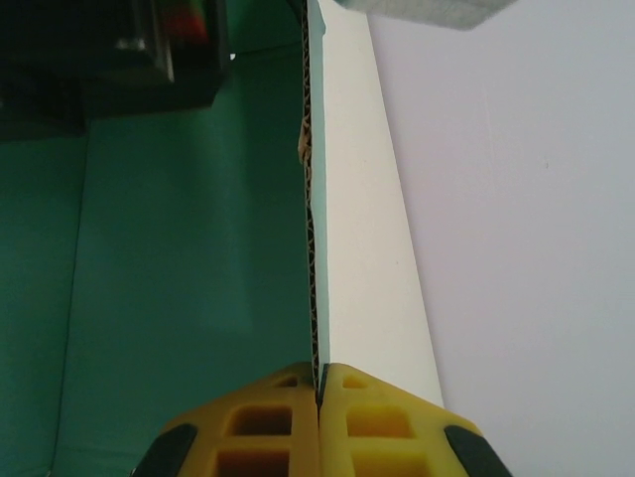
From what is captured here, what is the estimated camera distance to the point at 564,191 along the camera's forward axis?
1.445ft

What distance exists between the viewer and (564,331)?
19.36 inches

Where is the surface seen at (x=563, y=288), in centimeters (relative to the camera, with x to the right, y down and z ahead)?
(30.1, 6.3, 47.5)

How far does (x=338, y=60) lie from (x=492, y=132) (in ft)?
0.66

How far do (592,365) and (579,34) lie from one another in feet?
1.28

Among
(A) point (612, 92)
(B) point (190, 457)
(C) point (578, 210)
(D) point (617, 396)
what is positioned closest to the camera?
(B) point (190, 457)

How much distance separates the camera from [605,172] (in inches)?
16.41

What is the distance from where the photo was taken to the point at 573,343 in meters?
0.49

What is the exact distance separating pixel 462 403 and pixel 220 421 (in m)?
0.62

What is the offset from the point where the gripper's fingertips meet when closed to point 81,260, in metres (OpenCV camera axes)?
(-0.095, -0.027, 0.058)

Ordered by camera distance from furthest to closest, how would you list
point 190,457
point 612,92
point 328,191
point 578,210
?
point 578,210
point 612,92
point 328,191
point 190,457

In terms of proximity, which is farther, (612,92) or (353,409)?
(612,92)

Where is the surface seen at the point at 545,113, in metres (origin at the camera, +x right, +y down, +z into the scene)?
(0.249, -0.137, 0.424)

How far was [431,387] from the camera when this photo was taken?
1.859ft

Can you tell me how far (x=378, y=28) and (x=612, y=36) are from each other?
243 millimetres

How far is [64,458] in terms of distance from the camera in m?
0.14

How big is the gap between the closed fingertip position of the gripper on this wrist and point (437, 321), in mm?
514

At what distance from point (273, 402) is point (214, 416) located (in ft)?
0.04

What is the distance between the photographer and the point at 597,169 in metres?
0.42

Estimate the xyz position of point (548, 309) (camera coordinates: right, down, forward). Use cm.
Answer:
(29.2, 9.1, 49.2)

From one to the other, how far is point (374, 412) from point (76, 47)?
82 mm

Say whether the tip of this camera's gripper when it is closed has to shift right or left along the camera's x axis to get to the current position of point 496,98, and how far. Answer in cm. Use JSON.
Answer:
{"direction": "right", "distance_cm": 20.1}

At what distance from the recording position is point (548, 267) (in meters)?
0.47

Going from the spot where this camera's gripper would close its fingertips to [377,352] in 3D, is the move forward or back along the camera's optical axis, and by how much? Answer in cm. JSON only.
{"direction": "forward", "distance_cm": 31.8}

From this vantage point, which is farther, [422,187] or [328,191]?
[422,187]

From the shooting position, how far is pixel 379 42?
0.48 metres

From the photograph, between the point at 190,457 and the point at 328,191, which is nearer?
the point at 190,457
